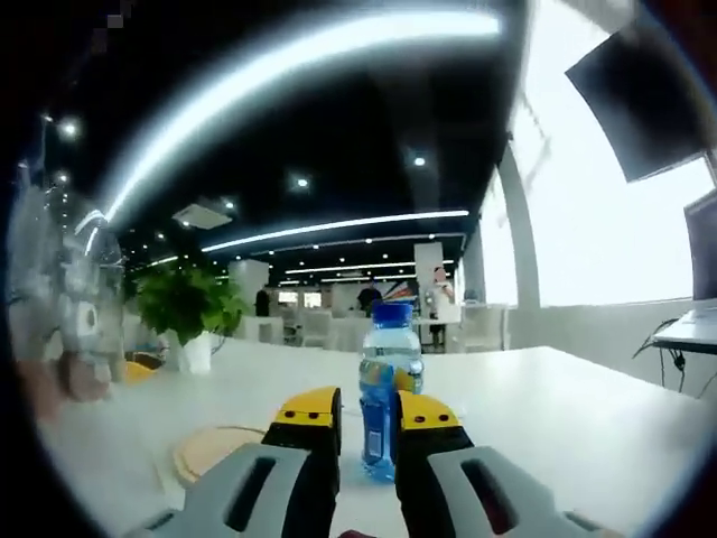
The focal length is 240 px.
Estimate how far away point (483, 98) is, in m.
1.73
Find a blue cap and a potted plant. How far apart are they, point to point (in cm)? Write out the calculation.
Blue cap: at (384, 313), depth: about 23.5 cm
Potted plant: at (187, 305), depth: about 47.3 cm
Gap across the image: about 47.9 cm
Depth gap = 47.3 - 23.5 = 23.8 cm
Total distance = sqrt(gap across the image^2 + depth gap^2) = sqrt(47.9^2 + 23.8^2) = 53.5 cm
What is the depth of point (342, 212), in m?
3.97
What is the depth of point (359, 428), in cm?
33.4
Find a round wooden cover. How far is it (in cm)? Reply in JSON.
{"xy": [210, 445], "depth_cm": 19.7}
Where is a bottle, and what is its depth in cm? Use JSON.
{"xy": [392, 364], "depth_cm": 21.6}
